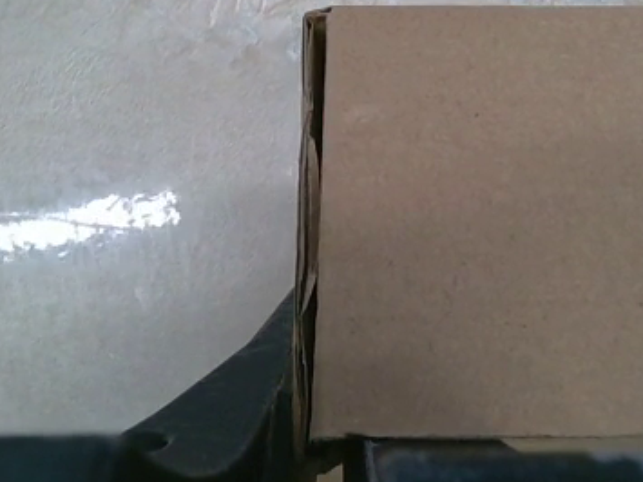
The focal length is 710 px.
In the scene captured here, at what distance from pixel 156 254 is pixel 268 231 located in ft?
0.10

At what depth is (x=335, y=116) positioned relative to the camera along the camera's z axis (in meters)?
0.09

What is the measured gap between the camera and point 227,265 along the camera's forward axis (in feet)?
0.64

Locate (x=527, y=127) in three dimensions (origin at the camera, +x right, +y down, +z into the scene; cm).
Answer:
(2.6, -1.4, 8.7)

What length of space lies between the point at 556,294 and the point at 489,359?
0.01m

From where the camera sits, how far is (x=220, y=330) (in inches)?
7.61

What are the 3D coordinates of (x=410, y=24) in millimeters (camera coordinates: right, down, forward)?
(12, -30, 94)

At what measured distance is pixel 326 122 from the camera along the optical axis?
0.09 m

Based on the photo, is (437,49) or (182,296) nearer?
(437,49)

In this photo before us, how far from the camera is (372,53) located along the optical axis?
9.3 cm

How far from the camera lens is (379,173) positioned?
8.7cm

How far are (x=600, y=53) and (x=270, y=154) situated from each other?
0.383 feet

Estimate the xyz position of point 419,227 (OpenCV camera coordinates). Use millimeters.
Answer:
(12, -2, 84)

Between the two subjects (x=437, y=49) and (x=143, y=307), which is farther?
(x=143, y=307)

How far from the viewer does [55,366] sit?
192 millimetres

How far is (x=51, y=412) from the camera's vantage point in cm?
19.2

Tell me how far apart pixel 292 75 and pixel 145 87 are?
4.0cm

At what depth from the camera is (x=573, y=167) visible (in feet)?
0.28

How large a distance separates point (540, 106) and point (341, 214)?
0.096 feet

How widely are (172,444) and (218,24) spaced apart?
14.6 cm

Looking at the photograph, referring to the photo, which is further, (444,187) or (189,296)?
(189,296)
